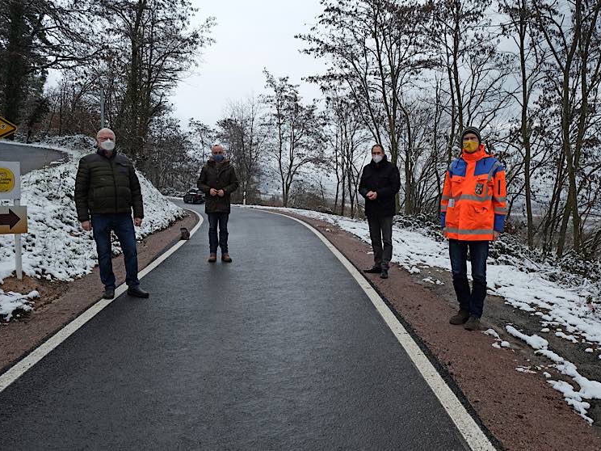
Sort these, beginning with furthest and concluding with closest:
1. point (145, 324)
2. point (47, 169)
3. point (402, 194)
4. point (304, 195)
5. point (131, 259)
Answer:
point (304, 195) → point (402, 194) → point (47, 169) → point (131, 259) → point (145, 324)

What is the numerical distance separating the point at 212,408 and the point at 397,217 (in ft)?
54.1

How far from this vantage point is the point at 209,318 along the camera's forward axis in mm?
5038

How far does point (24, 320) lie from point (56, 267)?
2053 mm

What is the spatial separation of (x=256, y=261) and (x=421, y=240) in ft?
20.2

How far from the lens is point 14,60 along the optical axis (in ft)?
82.9

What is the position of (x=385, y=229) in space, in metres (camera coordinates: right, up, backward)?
(1.36, -0.06, -7.46)

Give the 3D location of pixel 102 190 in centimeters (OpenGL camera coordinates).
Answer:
(-246, 44, -575)

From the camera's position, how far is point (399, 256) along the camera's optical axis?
9.24 m

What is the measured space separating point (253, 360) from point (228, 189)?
16.0 feet

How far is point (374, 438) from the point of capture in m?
2.76

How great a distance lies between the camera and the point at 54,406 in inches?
122

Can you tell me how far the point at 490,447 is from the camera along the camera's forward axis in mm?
2705

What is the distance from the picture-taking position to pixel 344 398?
10.7 ft

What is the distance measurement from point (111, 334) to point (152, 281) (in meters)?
2.23

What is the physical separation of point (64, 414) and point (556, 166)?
17498 mm

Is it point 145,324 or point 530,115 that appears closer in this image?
point 145,324

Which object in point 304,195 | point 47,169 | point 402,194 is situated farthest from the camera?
point 304,195

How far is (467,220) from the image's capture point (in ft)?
15.7

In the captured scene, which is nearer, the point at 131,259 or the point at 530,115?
the point at 131,259

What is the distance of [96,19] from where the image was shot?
19958 mm

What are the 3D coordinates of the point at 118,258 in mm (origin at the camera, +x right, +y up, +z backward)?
(-3319, -596, -8455)

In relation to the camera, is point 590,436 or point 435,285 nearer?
point 590,436
